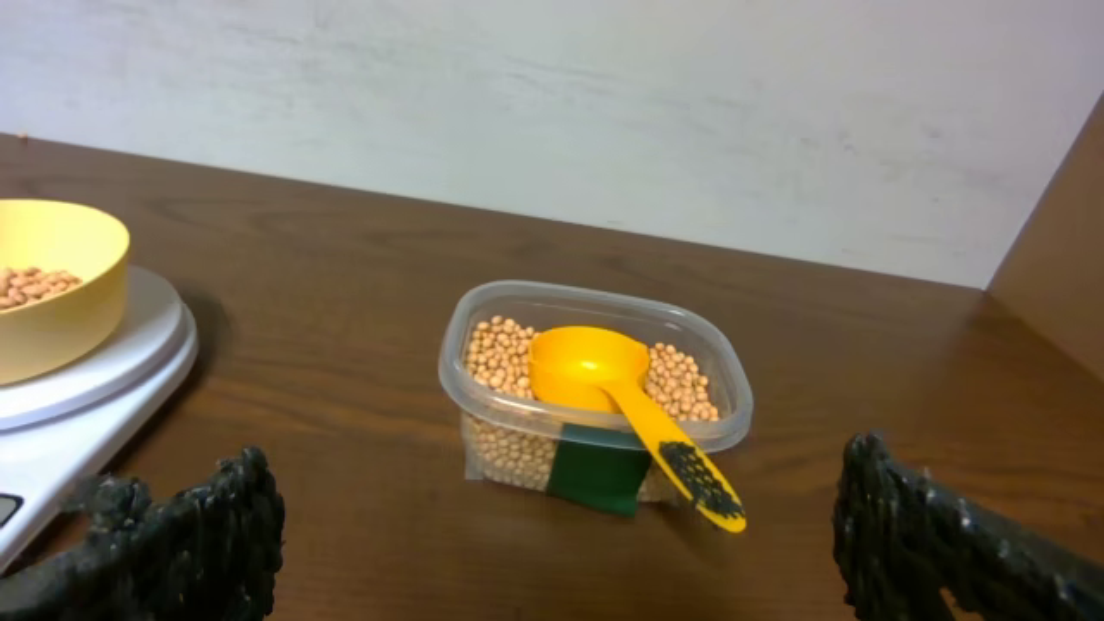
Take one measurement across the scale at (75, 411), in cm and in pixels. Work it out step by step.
Physical size ≈ 5.0 cm
Edge pixels: (34, 379), (112, 454)
Apparent size = sqrt((112 - 34)^2 + (454 - 379)^2) = 108 px
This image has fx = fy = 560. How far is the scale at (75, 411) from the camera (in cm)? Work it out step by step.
Depth = focal length * physical size / apparent size = 560 * 5.0 / 108 = 25.9 cm
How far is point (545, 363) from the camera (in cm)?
30.7
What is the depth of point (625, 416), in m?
0.26
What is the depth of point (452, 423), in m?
0.34
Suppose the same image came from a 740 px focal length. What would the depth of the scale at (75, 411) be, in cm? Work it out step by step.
Depth = focal length * physical size / apparent size = 740 * 5.0 / 108 = 34.3 cm
